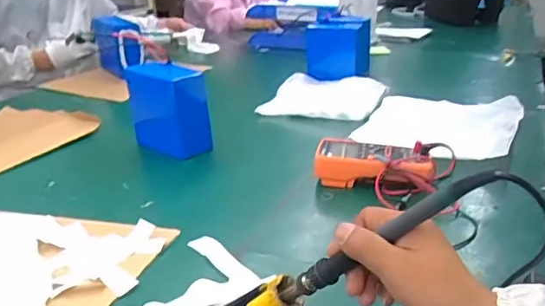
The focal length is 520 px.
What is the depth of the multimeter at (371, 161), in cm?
82.1
